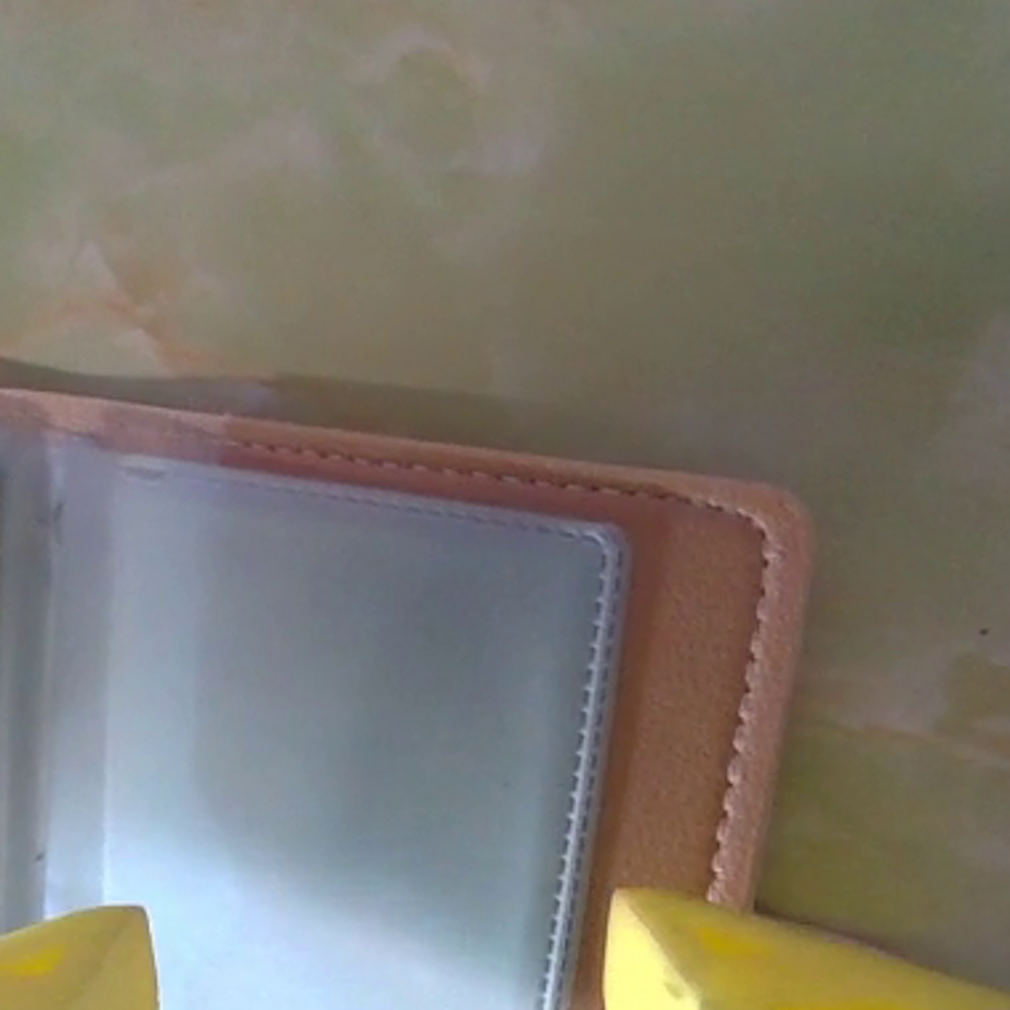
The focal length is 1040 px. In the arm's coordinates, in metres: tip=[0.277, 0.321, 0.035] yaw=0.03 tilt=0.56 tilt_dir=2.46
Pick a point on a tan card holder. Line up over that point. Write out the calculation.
Tan card holder: pixel (361, 704)
Spot straight below the gripper: (453, 870)
Gap right in the picture ≈ -0.009 m
Gap up in the picture ≈ 0.017 m
Picture right, in the arm's axes = (cos(yaw), sin(yaw)) = (cos(0.03), sin(0.03)) = (1.000, 0.030)
Picture up, in the arm's axes = (-sin(yaw), cos(yaw)) = (-0.030, 1.000)
Move = gap right × picture right + gap up × picture up = -0.009 × (1.000, 0.030) + 0.017 × (-0.030, 1.000) = (-0.010, 0.017) m
New position = tip + move = (0.277, 0.321) + (-0.010, 0.017) = (0.267, 0.338) m
Distance to move = √((-0.010)² + 0.017²) = 0.01972 m
Lined up already (within 0.02 m)? 0.01972 < 0.02, so yes
